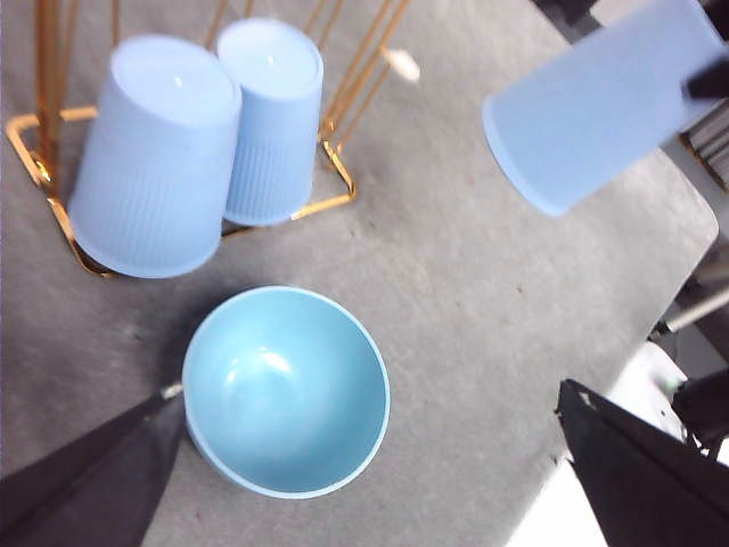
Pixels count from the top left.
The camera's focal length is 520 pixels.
(1) Which one's further back, point <50, 448> or the bowl at <285, 390>?
Solution: bowl at <285, 390>
(2) What distance separates the bowl at <285, 390> from point <50, 448> (cm)? Digits only.
Solution: 12.9
(3) What is the Euclidean distance between point <272, 155> and point <615, 353> (cm)? Digits only.
Solution: 40.9
(4) How far does the camera sit from point <272, 155> (cm)? Digits only.
Solution: 30.3
(5) farther from camera: point <265, 117> or point <524, 516>?
Solution: point <524, 516>
(6) I want to know how far point <467, 79> is from the camera. Give it in cm. Digits only.
Solution: 67.0
(7) Give me the depth of point <615, 353>. Give it in cm. Digits only.
Solution: 52.9
